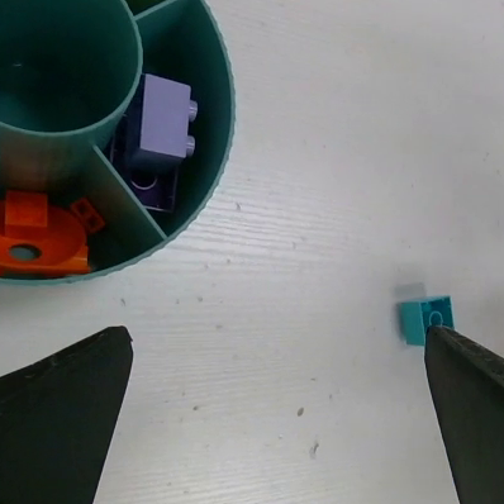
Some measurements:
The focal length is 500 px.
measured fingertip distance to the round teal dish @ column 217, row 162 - 89 millimeters
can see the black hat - No
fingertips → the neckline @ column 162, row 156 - Neckline not visible
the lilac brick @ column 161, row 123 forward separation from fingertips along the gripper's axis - 97 millimeters
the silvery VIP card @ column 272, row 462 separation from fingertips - Not visible
